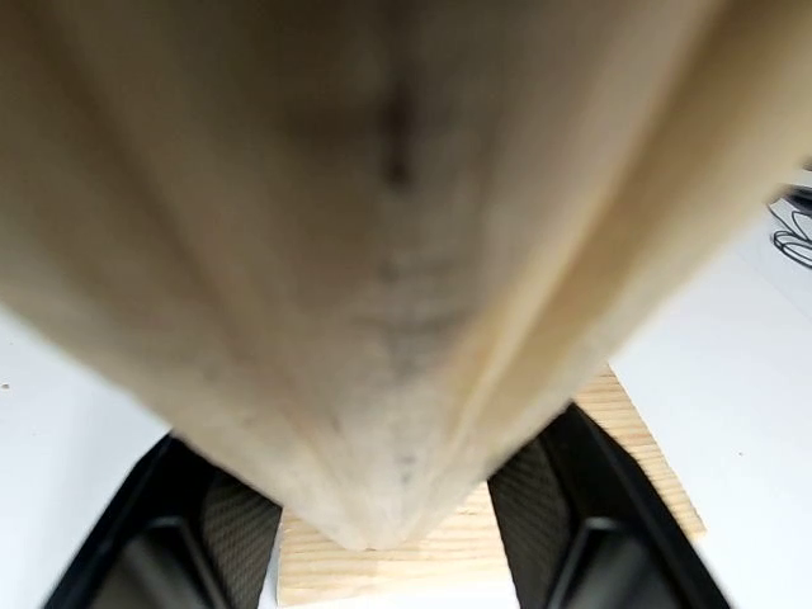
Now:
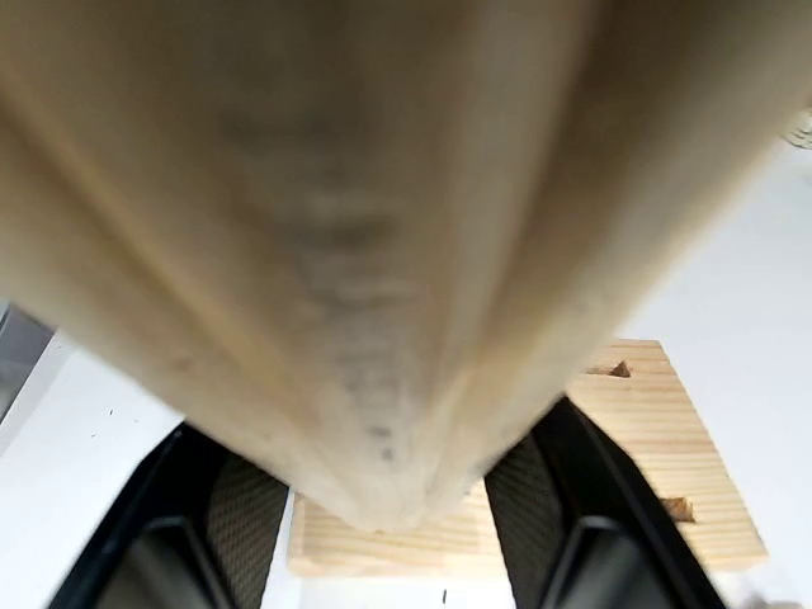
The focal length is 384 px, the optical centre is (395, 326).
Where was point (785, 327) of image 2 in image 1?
[682, 352]
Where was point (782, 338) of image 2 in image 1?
[680, 362]
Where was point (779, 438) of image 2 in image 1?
[689, 464]
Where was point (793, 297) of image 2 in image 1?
[685, 322]
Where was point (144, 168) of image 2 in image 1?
out of view
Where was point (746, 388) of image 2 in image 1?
[656, 416]
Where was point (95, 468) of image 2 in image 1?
out of view
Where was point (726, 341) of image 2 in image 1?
[635, 370]
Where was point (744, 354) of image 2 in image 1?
[650, 382]
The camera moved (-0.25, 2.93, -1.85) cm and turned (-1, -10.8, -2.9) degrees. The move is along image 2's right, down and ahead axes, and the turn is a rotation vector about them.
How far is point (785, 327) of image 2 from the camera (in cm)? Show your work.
Match in image 1: (682, 352)
Lens distortion: small
Corrected for the turn = (682, 352) rotated by (1, 10.8, 2.9) degrees = (813, 369)
Parallax in y = 369 − 327 = 42 px
Pixels from centre = 369 − 326 = 43 px
Depth = (focal length × move down − pixels from centre × move ahead) ÷ parallax = (384 × 2.93 − 43 × (-1.85)) ÷ 42 = (1125.12 − (-79.55)) ÷ 42 = 1204.67 ÷ 42 = 28.7 cm
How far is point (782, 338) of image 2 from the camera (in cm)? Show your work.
Match in image 1: (680, 362)
Lens distortion: small
Corrected for the turn = (680, 362) rotated by (1, 10.8, 2.9) degrees = (809, 380)
Parallax in y = 380 − 338 = 42 px
Pixels from centre = 380 − 326 = 54 px
Depth = (focal length × move down − pixels from centre × move ahead) ÷ parallax = (384 × 2.93 − 54 × (-1.85)) ÷ 42 = (1125.12 − (-99.9)) ÷ 42 = 1225.02 ÷ 42 = 29.2 cm
